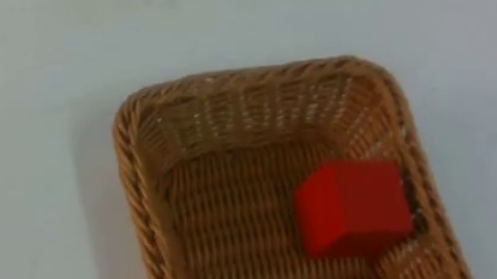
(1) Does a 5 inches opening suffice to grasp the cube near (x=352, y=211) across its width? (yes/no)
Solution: Yes.
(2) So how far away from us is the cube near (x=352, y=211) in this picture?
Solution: The depth is 17.8 inches.
